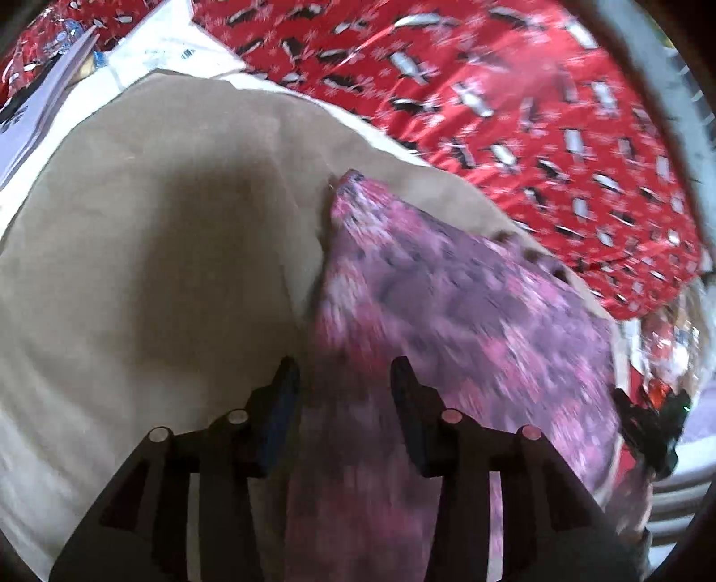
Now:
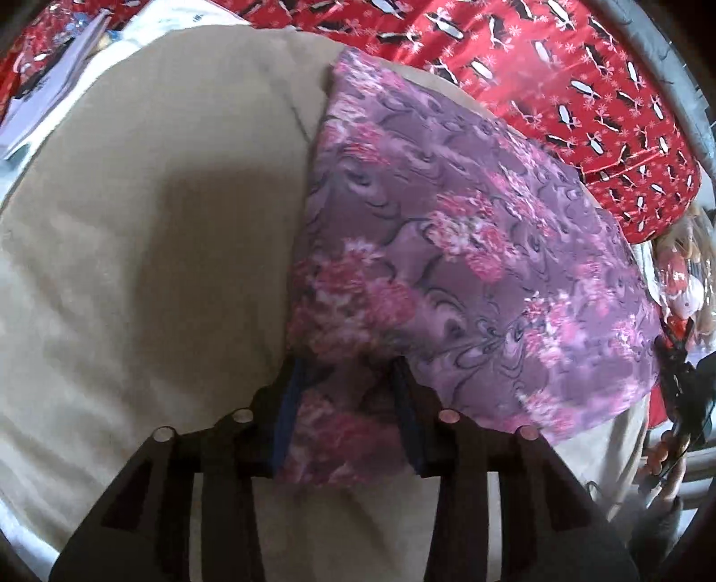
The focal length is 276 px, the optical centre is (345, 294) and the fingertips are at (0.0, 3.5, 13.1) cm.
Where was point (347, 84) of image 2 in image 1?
[348, 236]
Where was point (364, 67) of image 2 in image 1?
[369, 204]
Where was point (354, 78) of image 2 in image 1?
[355, 222]
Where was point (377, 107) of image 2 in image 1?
[380, 268]
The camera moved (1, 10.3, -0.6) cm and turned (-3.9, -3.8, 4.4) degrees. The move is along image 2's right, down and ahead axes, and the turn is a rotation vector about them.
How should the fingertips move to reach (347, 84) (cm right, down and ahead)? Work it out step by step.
In image 1: (348, 236)
Lens distortion: too large to triangulate
Depth ≈ 15.2 cm
Right of the camera ≈ 0.2 cm
Down from the camera ≈ -14.6 cm
Offset = (right, down, depth) − fingertips = (0.2, -14.6, 15.2) − (0.0, 3.5, 13.1) = (0.2, -18.1, 2.1) cm
Between the fingers? no
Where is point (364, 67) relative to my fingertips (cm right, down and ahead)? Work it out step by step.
In image 1: (369, 204)
Lens distortion: too large to triangulate
Depth ≈ 16.2 cm
Right of the camera ≈ 1.5 cm
Down from the camera ≈ -17.8 cm
Offset = (right, down, depth) − fingertips = (1.5, -17.8, 16.2) − (0.0, 3.5, 13.1) = (1.5, -21.3, 3.1) cm
Between the fingers? no
